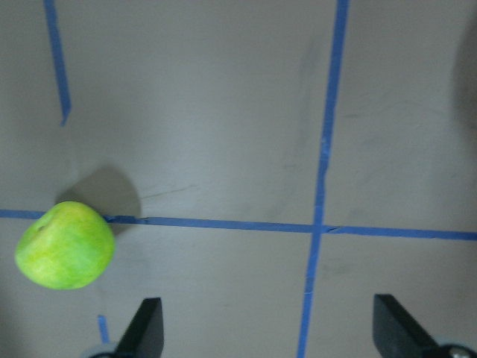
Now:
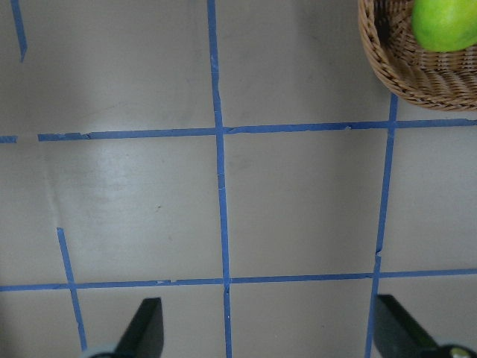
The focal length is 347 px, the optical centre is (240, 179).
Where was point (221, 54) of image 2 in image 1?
[337, 138]
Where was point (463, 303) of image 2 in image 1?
out of view
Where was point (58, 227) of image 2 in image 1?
[100, 315]
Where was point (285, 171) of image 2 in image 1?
[394, 281]
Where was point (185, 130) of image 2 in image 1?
[272, 225]
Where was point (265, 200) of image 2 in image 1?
[361, 310]
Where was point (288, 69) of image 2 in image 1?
[426, 163]
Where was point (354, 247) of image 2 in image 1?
out of view
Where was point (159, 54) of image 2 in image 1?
[251, 130]
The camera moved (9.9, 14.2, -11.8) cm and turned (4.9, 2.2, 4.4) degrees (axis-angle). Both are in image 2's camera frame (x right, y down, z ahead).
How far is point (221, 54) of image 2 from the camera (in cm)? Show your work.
Match in image 1: (337, 138)
Lens distortion: small
Corrected for the turn = (337, 138) rotated by (-4.9, -2.2, -4.4) degrees = (320, 161)
Parallax in y = 161 - 54 = 107 px
Pixels from centre = 161 - 179 = -18 px
Depth = (focal length * move down - pixels from centre * move ahead) / parallax = (347 * 14.2 - (-18) * (-11.8)) / 107 = (4927.4 - 212.4) / 107 = 4715 / 107 = 44.1 cm
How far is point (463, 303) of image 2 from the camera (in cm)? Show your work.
Match in image 1: out of view, so can't triangulate
Depth: about 57.0 cm
